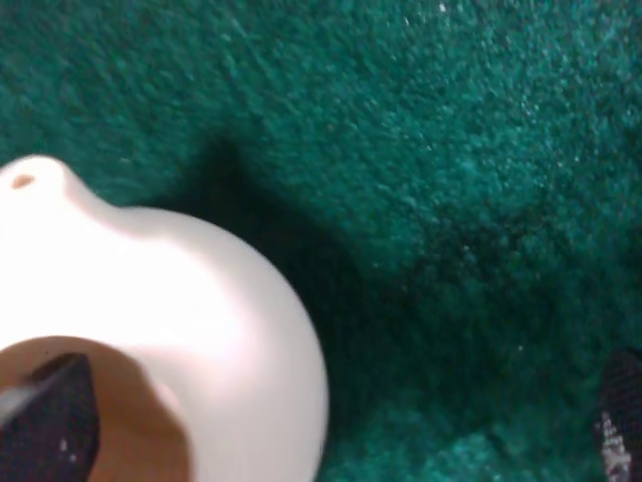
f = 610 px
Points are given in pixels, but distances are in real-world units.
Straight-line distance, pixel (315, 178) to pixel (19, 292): 76mm.
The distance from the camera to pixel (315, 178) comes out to 160mm.
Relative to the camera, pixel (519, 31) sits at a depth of 151mm.
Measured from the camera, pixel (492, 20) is 152mm away.
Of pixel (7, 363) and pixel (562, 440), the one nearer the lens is pixel (7, 363).
